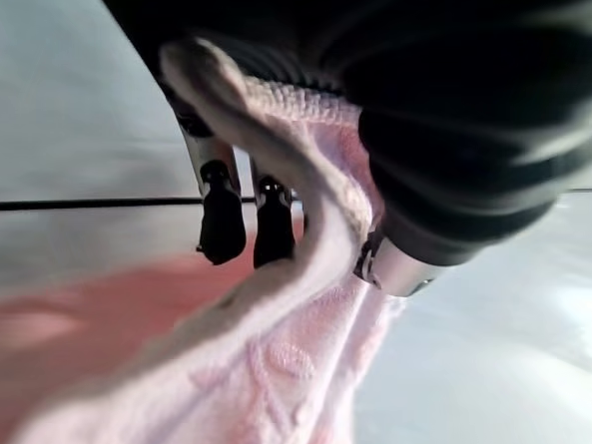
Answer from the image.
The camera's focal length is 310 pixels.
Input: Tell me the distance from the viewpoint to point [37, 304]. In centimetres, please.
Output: 22.6 cm or so.
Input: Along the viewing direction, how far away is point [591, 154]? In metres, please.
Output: 0.061 m, roughly.
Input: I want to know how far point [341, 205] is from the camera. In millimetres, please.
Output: That's 117 mm.
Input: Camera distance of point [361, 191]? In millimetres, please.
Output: I'd say 140 mm.
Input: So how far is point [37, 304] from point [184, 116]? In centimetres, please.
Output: About 20.4 cm, straight-line.
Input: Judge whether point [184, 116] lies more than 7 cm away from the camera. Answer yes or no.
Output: Yes.
